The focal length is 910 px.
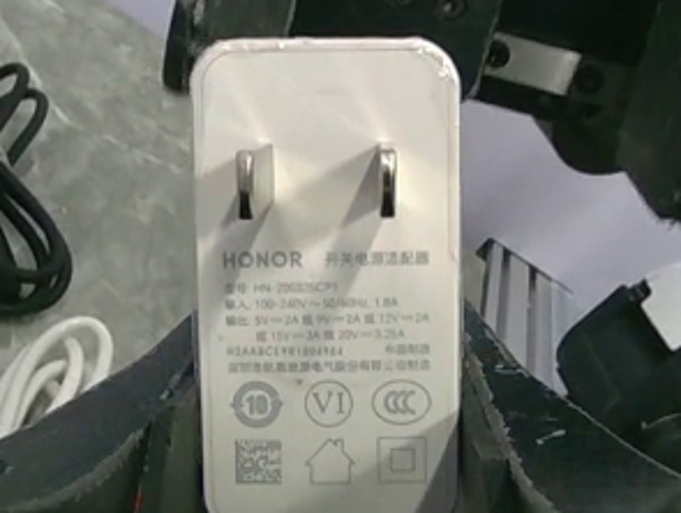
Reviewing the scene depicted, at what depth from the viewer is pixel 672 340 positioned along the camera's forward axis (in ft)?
1.507

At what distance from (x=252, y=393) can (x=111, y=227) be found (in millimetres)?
450

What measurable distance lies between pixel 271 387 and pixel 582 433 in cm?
3.3

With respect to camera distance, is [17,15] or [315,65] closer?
[315,65]

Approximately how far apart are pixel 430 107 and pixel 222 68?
0.072ft

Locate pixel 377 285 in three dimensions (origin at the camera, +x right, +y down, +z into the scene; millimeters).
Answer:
(4, 3, 97)

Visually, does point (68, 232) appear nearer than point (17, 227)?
No

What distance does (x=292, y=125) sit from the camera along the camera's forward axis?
95mm

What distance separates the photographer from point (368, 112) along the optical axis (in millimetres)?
94

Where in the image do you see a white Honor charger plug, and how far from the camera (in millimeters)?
[328, 290], 97 millimeters

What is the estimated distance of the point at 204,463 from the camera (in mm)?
81

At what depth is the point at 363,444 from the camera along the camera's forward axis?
0.098 meters

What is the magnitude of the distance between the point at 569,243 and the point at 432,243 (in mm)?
728

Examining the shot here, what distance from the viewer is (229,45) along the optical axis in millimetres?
93

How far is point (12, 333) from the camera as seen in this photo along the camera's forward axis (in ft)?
1.423

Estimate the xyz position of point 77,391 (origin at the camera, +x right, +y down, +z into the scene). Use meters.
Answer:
(-0.112, 0.057, 0.397)

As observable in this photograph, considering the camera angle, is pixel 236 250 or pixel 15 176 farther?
pixel 15 176

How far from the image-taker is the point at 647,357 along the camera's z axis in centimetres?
46.6
